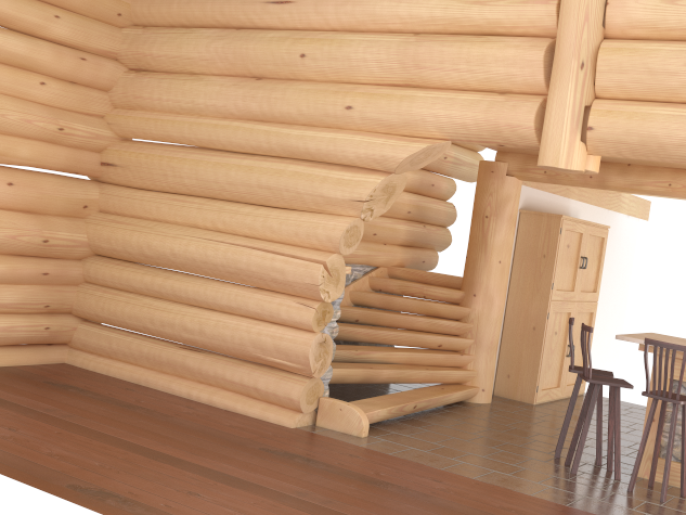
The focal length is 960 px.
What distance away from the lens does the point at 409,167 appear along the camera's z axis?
27.9 ft

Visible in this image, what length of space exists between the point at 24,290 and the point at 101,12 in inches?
117

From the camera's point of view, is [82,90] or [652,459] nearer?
[652,459]

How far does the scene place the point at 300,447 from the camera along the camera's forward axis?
8151mm

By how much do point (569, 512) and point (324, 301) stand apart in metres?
2.95

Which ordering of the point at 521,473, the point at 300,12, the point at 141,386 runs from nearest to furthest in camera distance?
the point at 521,473
the point at 300,12
the point at 141,386

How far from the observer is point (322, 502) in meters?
6.66

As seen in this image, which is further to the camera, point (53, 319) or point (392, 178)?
point (53, 319)

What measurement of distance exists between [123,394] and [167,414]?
0.82 metres

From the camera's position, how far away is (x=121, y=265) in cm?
1027

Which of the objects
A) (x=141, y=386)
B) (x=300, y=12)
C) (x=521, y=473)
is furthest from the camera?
(x=141, y=386)

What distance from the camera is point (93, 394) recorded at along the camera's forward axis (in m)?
9.15

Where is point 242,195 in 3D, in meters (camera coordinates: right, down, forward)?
(-0.98, -0.61, 9.49)

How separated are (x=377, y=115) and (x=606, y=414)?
5586mm

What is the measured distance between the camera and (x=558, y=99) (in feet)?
24.5

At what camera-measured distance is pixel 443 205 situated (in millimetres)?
12979

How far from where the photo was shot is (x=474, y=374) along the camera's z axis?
1143cm

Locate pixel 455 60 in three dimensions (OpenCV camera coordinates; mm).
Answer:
(959, -1678, 8101)

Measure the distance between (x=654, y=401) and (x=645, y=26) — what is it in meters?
3.15

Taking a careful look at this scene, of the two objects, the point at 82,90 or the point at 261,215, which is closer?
the point at 261,215

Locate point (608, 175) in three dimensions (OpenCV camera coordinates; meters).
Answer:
(3.01, -0.93, 10.69)

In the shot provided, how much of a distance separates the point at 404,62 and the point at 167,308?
351 cm

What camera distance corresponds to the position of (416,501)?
698 cm
